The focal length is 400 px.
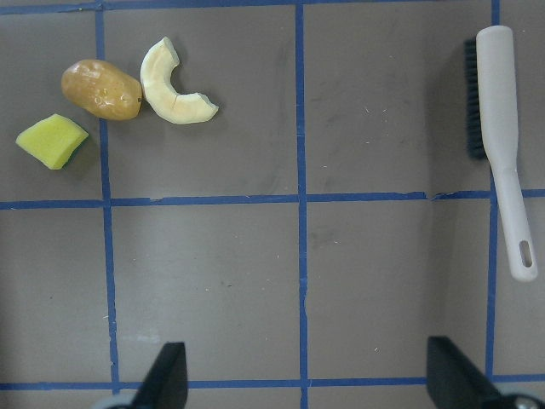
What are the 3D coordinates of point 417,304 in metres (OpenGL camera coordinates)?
(0.182, -0.125, -0.500)

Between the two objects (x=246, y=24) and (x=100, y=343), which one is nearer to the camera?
(x=246, y=24)

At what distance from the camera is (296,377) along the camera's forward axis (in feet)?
1.67

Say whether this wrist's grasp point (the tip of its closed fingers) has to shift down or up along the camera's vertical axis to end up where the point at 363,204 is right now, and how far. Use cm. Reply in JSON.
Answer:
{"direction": "up", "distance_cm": 6.0}

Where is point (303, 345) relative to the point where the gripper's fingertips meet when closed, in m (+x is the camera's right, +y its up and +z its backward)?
(0.026, -0.121, -0.346)

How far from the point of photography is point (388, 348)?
19.89 inches

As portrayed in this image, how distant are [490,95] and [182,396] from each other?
1.425 ft

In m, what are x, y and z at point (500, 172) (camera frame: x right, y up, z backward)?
(0.248, 0.036, -0.431)

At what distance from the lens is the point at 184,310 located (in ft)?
1.65

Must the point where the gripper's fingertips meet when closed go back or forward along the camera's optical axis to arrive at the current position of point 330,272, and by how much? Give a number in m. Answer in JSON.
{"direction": "forward", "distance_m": 0.337}

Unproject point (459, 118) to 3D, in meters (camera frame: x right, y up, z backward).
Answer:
(0.226, 0.106, -0.480)

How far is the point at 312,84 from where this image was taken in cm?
47.8

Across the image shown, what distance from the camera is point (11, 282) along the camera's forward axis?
0.50 m

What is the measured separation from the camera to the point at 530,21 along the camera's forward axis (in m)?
0.47

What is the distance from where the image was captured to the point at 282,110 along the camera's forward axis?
0.48 meters

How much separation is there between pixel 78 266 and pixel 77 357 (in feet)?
0.40

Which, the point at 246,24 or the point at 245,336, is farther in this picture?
the point at 245,336

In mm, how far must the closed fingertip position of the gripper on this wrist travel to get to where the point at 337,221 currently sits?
341

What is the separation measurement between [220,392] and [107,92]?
39.4cm

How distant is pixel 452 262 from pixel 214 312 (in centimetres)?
30.7

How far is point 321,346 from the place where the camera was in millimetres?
506

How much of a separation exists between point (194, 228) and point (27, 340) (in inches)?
10.40

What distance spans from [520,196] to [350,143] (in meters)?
0.19

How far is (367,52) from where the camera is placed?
474 mm
